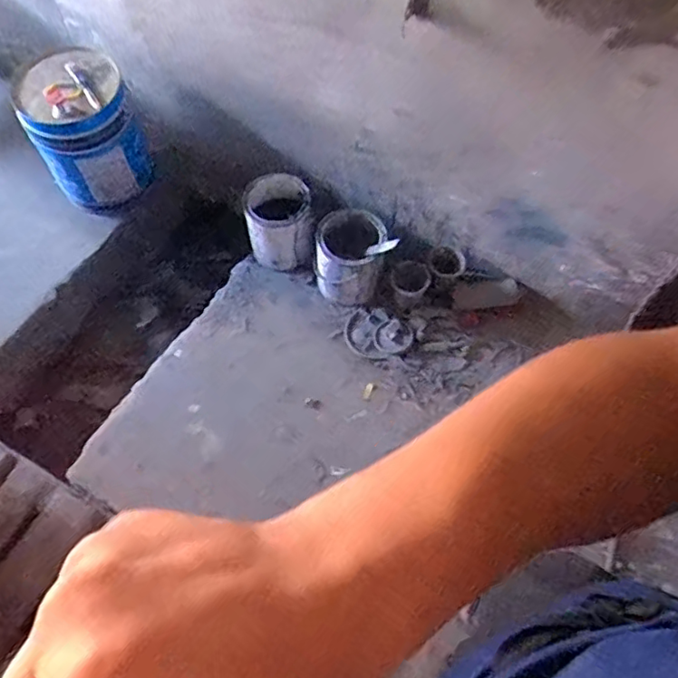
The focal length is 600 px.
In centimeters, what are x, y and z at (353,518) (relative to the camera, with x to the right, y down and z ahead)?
(0.4, 5.5, 18.4)

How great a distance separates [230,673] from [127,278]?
185.5 cm

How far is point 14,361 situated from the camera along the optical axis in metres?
1.711

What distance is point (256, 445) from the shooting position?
59.07 inches

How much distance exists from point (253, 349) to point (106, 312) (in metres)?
0.575

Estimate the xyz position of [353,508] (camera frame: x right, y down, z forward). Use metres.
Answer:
(0.005, 0.053, 0.190)

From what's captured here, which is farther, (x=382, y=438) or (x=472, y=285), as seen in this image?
(x=472, y=285)

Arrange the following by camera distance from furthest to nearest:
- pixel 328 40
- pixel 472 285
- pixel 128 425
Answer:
pixel 472 285 → pixel 128 425 → pixel 328 40

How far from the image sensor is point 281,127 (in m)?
1.675

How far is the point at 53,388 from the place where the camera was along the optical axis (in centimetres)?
178.4

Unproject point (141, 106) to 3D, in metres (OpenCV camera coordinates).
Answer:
(-0.604, -0.713, 1.837)

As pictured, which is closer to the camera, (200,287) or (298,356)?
(298,356)

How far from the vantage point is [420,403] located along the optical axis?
1.568 m

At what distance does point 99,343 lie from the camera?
185.7cm

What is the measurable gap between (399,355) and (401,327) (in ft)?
0.263

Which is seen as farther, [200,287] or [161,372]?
[200,287]

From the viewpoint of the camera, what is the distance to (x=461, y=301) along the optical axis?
5.502 ft

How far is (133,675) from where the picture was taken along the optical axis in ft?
0.434

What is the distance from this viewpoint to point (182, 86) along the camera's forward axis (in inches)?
67.21

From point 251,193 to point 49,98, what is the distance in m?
0.556

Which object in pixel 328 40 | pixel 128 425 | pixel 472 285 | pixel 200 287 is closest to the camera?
pixel 328 40

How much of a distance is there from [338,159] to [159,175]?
0.558 m
